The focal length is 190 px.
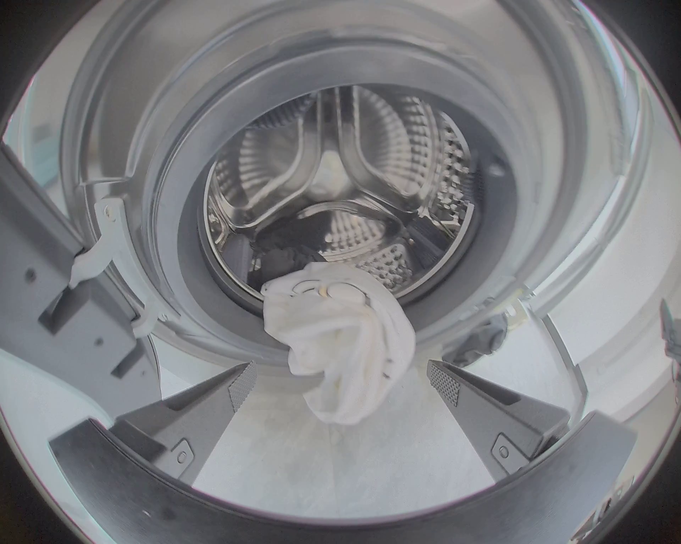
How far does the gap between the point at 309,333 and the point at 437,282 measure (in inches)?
7.86

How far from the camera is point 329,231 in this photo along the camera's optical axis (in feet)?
1.239

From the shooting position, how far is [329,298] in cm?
19.4

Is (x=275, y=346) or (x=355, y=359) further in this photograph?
(x=275, y=346)

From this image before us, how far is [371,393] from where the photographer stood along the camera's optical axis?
0.535ft

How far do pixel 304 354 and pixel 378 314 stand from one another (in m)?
0.101

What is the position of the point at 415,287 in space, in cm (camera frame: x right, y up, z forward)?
(12.8, -2.8, 29.5)

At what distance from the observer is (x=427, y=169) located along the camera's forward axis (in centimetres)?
28.5

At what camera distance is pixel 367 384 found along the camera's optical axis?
0.537ft

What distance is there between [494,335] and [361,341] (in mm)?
434

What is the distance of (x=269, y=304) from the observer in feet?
0.799

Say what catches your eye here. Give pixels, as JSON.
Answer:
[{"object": "steel drum", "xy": [341, 183]}, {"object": "white garment", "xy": [341, 341]}]

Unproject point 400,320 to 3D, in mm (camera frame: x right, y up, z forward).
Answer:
(61, -50, 176)

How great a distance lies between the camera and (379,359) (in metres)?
0.168

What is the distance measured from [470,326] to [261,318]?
0.363 metres

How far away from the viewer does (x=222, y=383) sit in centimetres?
6.3
